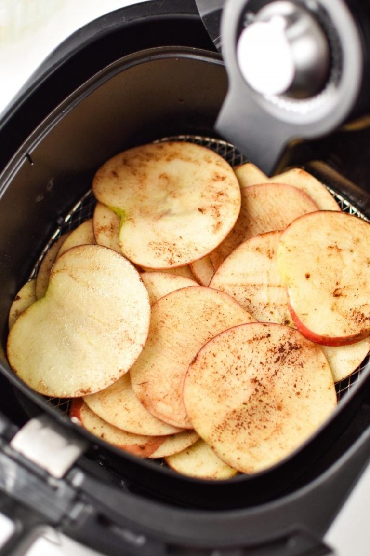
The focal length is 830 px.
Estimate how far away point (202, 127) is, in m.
0.477
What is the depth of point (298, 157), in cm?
32.7
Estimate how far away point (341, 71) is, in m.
0.301
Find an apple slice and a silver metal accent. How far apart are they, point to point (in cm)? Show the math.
Apple slice: at (257, 394), depth: about 39.7 cm
Silver metal accent: at (48, 445), depth: about 33.4 cm
Gap across the image: about 9.1 cm
Depth gap = 39.7 - 33.4 = 6.3 cm
Straight-line distance = sqrt(gap across the image^2 + depth gap^2) = sqrt(9.1^2 + 6.3^2) = 11.1 cm
